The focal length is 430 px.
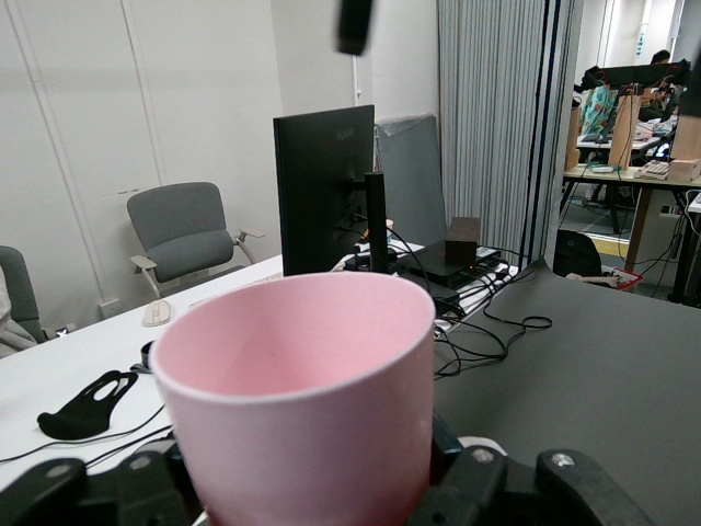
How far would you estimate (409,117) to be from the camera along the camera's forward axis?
89.93 inches

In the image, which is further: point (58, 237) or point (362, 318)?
point (58, 237)

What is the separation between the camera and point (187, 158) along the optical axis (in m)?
2.215

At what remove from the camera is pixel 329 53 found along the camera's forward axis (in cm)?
218.5

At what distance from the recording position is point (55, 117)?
1.780m

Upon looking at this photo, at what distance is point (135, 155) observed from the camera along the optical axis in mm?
2030

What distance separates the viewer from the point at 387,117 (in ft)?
7.200

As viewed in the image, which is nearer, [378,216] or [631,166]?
[378,216]

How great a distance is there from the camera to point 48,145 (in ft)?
5.845

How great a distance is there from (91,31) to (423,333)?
7.526 feet

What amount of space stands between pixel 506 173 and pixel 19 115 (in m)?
2.251

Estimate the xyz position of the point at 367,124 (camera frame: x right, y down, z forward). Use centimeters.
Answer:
(3.3, -35.2, 104.1)

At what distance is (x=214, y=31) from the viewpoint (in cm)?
216.8

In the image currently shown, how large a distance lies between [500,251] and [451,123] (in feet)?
4.704

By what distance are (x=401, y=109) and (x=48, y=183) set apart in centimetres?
170.3

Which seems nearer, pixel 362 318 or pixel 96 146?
pixel 362 318

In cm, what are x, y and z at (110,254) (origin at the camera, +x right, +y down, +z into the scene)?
(-118.5, -6.3, 204.7)

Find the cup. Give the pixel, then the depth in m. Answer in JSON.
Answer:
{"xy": [301, 407], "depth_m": 0.077}
